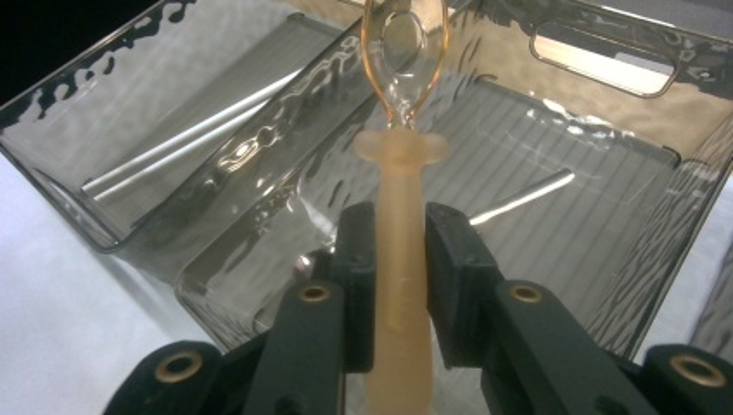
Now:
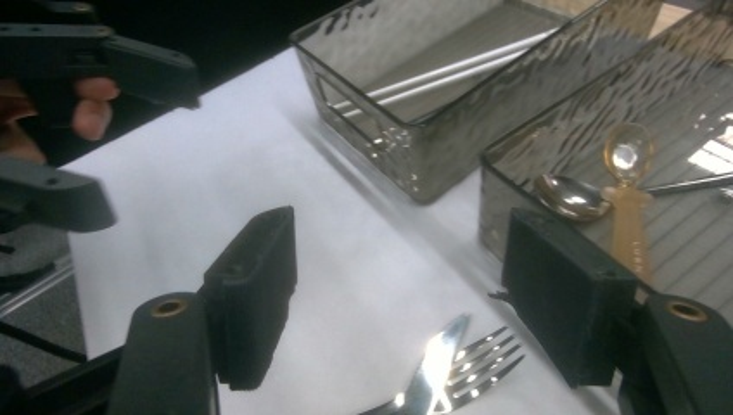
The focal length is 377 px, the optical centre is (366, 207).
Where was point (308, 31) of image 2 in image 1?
[13, 110]
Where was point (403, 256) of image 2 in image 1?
hidden
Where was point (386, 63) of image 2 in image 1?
[156, 114]
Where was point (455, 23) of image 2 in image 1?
[234, 52]
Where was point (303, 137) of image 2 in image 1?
[63, 226]
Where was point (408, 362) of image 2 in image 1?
out of view
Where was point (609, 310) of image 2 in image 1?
on the gripper
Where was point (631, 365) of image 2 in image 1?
on the gripper
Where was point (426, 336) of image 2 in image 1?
out of view
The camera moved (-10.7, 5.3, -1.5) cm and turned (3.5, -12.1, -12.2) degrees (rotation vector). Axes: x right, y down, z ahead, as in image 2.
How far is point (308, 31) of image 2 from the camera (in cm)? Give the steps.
In image 1: (13, 110)
Lens distortion: small
With the camera's turn undone = (13, 110) rotated by (-3.5, 12.1, 12.2) degrees = (163, 93)
Disparity in x = 163 - 308 = -145 px
Pixels from centre = 163 - 366 = -203 px
Depth = (focal length × move right - pixels from centre × move ahead) / disparity = (377 × (-10.7) - (-203) × (-1.5)) / (-145) = (-4033.9 - 304.5) / (-145) = -4338.4 / (-145) = 29.9 cm
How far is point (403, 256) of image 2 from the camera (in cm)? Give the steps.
In image 1: hidden, so can't triangulate
Depth ≈ 24.6 cm
